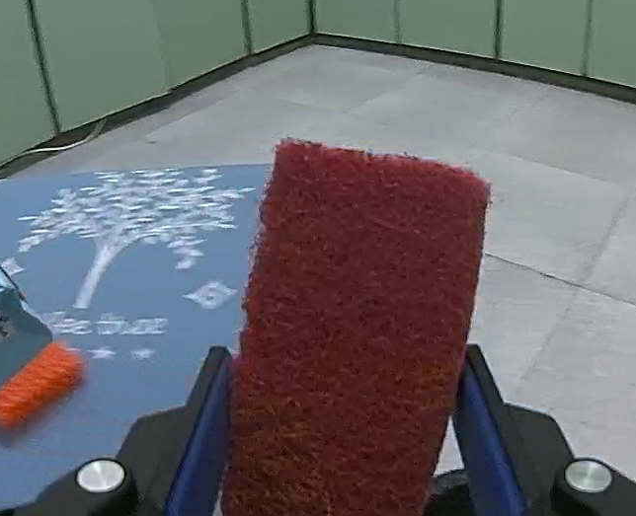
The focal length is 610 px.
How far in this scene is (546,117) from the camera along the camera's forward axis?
72.71 inches

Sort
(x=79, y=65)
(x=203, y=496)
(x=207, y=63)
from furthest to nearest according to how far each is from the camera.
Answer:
(x=207, y=63) > (x=79, y=65) > (x=203, y=496)

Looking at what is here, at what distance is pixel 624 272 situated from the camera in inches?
46.18

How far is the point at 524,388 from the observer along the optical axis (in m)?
0.96

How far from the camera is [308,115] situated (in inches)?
78.21

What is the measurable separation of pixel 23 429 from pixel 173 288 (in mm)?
150

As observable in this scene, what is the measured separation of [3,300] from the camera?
16.2 centimetres

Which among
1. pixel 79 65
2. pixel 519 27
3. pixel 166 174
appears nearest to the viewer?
pixel 166 174

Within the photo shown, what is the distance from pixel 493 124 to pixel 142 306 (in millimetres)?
1628

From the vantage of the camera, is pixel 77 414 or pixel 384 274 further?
pixel 77 414

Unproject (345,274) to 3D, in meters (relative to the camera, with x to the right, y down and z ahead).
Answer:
(0.005, 0.003, 0.106)

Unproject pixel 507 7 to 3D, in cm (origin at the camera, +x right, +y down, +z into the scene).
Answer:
(71.0, -94.1, 206.0)

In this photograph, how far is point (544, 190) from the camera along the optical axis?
1.47 m

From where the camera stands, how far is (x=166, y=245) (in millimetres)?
467

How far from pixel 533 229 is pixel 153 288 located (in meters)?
1.11

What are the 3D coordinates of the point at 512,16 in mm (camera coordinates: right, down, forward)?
(730, -907, 2067)

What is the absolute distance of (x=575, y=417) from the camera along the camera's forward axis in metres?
0.89

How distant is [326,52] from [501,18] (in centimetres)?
82.2

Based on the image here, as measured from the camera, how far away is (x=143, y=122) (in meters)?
2.07

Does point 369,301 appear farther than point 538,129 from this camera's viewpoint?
No

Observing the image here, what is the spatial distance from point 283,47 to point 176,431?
2.72 m

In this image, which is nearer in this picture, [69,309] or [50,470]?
[50,470]
